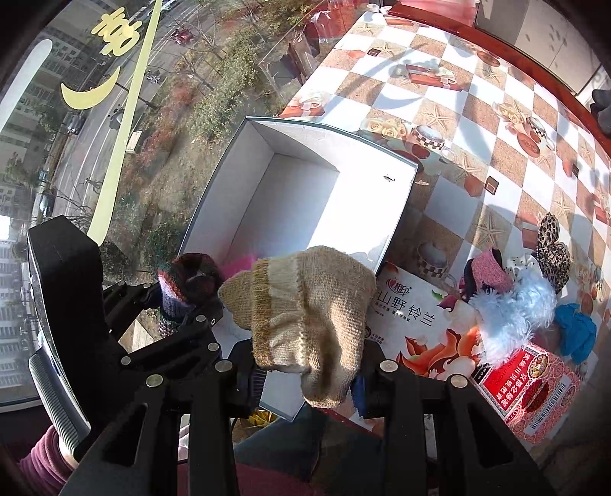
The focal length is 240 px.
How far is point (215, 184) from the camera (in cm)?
24.6
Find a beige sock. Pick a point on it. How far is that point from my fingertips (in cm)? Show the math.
Where the fingertips would meet: pixel (310, 325), depth ≈ 12.9 cm
Beige sock: pixel (306, 324), depth ≈ 8.4 cm
Forward = object depth − fingertip depth = 8.4 − 12.9 = -4.5 cm
Right of the fingertips ≈ -0.2 cm
Down from the fingertips ≈ -1.3 cm
Total distance = √(forward² + right² + down²) = √((-4.5)² + (-0.2)² + (-1.3)²) = 4.7 cm
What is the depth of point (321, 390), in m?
0.086
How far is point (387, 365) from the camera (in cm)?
7.8
